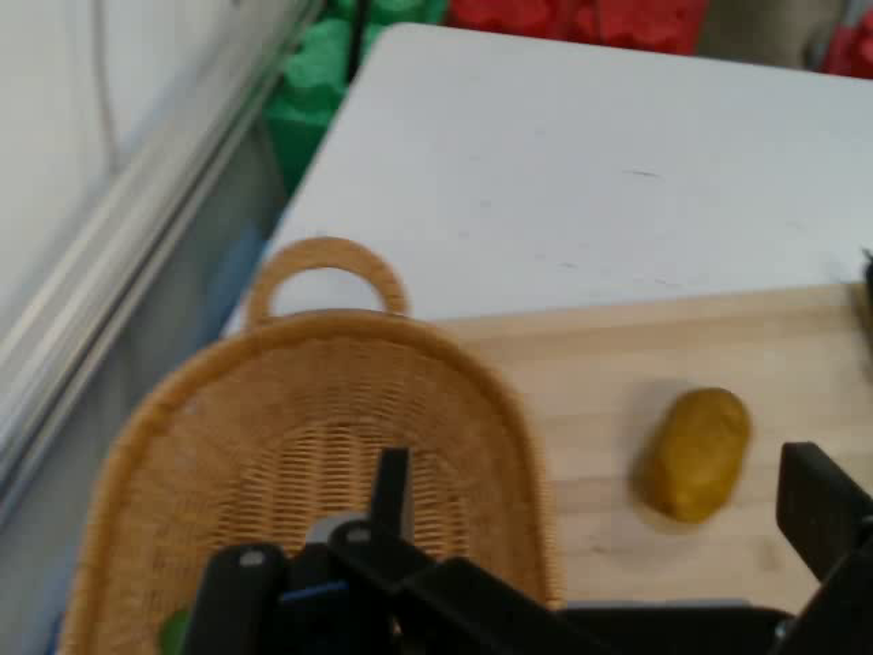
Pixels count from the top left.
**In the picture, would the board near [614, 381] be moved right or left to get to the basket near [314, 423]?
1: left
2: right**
1: left

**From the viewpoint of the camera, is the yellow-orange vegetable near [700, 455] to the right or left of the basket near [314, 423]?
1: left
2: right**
2: right

